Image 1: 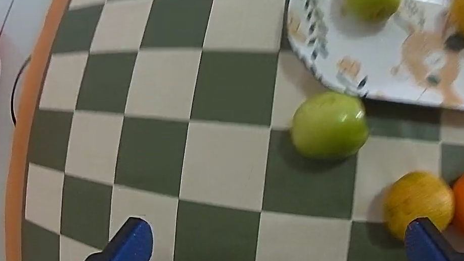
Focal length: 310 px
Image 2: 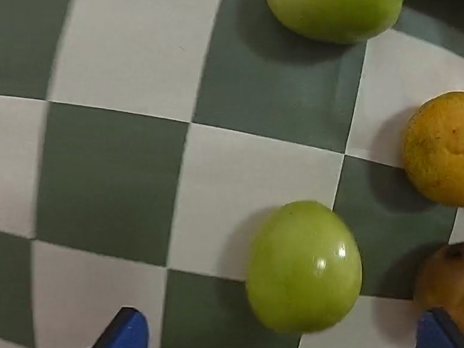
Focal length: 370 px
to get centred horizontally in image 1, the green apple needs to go left.
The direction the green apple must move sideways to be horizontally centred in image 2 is left.
